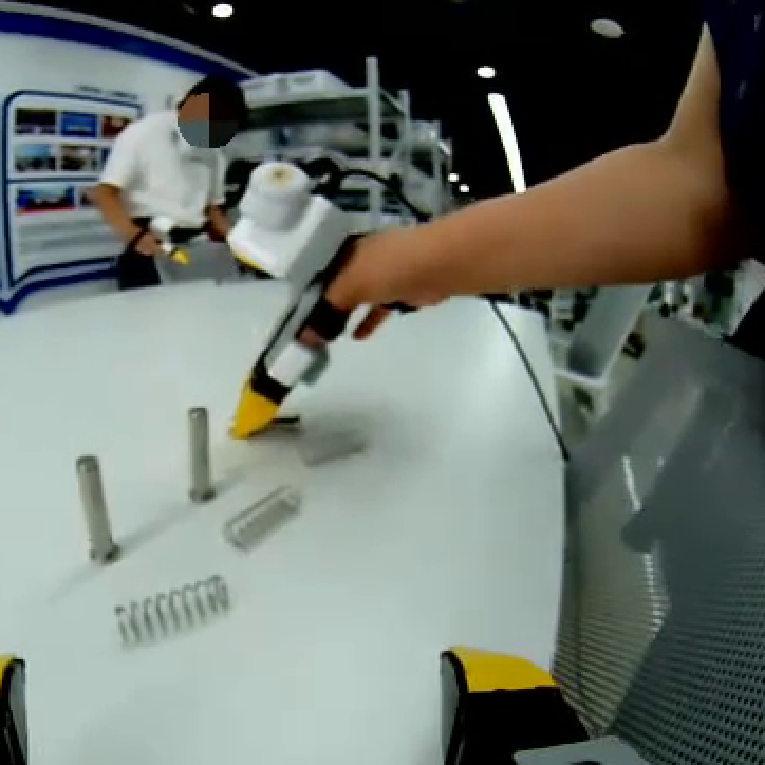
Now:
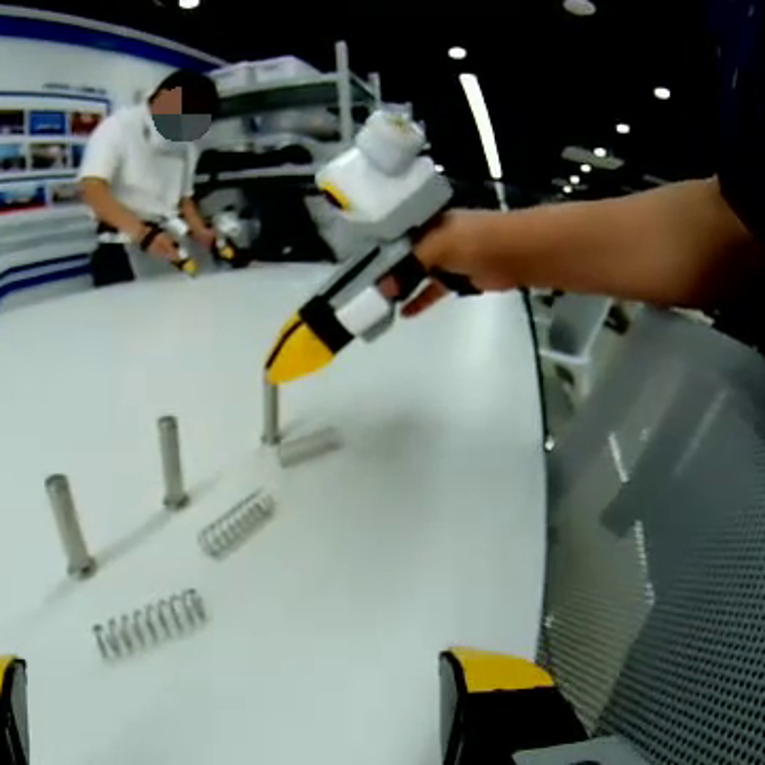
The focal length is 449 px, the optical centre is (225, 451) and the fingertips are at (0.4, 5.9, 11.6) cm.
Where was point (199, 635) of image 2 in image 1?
[219, 625]
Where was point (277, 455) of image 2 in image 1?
[302, 454]
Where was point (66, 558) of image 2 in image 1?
[90, 542]
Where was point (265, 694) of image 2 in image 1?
[285, 684]
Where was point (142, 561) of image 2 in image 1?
[166, 548]
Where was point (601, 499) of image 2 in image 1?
[619, 517]
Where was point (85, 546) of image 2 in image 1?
[110, 530]
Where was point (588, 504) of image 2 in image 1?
[604, 520]
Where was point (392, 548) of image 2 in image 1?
[413, 549]
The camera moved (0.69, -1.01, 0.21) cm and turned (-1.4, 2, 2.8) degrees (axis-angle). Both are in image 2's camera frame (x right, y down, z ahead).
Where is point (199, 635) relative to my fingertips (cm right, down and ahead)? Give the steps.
Same point in image 1: (219, 625)
Lens distortion: too large to triangulate
Depth by eye ≈ 19.0 cm
Right of the camera ≈ -1.2 cm
Down from the camera ≈ 8.3 cm
From the fingertips = (right, down, depth) − fingertips = (-1.2, 8.3, 19.0) − (0.4, 5.9, 11.6) = (-1.6, 2.4, 7.4) cm
Is that point where the fingertips would close? no
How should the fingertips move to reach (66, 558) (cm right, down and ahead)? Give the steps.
Same point in image 1: (90, 542)
Lens distortion: too large to triangulate
Depth by eye ≈ 21.9 cm
Right of the camera ≈ -8.3 cm
Down from the camera ≈ 5.6 cm
From the fingertips = (right, down, depth) − fingertips = (-8.3, 5.6, 21.9) − (0.4, 5.9, 11.6) = (-8.7, -0.3, 10.3) cm
Is that point where the fingertips would close? no
